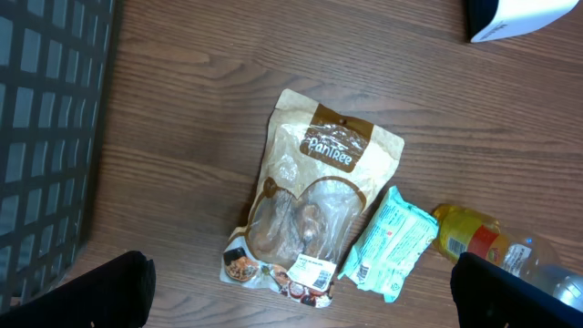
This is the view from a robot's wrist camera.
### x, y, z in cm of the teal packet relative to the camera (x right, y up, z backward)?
(12.1, -7.8, -33.6)

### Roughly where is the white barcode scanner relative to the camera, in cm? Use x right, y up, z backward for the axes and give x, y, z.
(20.8, 14.7, -29.3)

